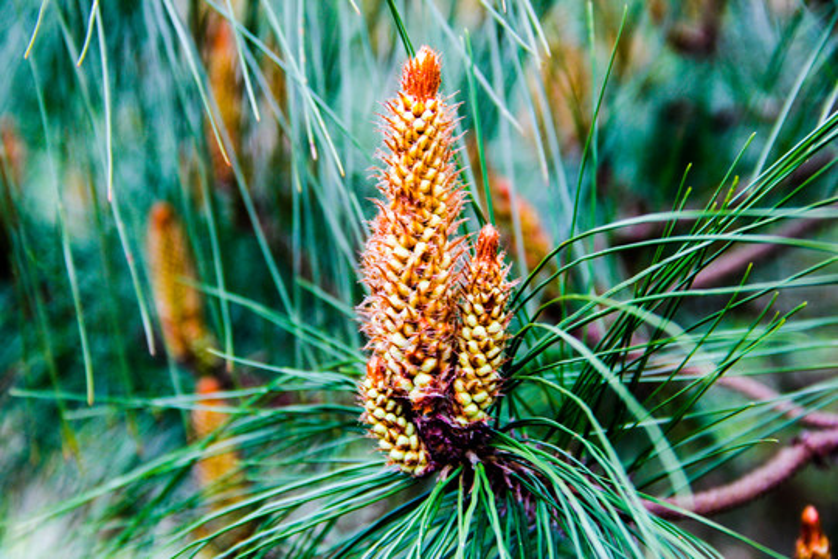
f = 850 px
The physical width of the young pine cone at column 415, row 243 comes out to 0.02 meters.
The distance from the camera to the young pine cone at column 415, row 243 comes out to 0.21 meters.
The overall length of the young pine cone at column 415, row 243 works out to 0.09 meters.
